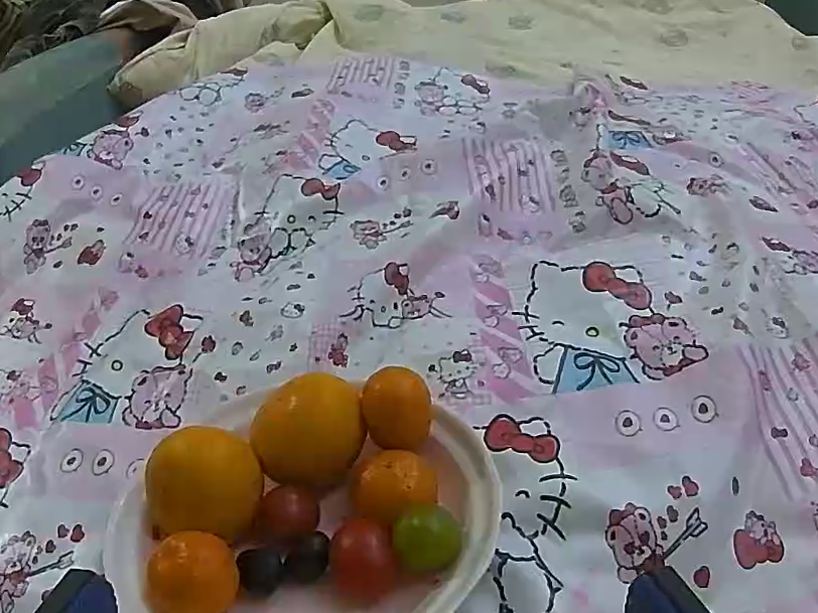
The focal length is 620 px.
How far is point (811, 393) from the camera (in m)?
0.29
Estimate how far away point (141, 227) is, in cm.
54.6
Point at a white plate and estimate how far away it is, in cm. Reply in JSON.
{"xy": [476, 534], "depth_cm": 27.4}
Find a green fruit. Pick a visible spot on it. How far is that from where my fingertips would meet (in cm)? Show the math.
Where the fingertips would meet: pixel (375, 569), depth ~ 12.9 cm
Green fruit: pixel (426, 537), depth ~ 26.9 cm
Ahead = object depth - fingertip depth = 26.9 - 12.9 = 14.0 cm
Right of the fingertips ~ 2.4 cm
Down from the fingertips ~ 2.4 cm
Straight-line distance = sqrt(ahead**2 + right**2 + down**2) = sqrt(14.0**2 + 2.4**2 + 2.4**2) = 14.4 cm
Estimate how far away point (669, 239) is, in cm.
43.1
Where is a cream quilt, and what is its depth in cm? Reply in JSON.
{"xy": [698, 31], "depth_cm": 89.0}
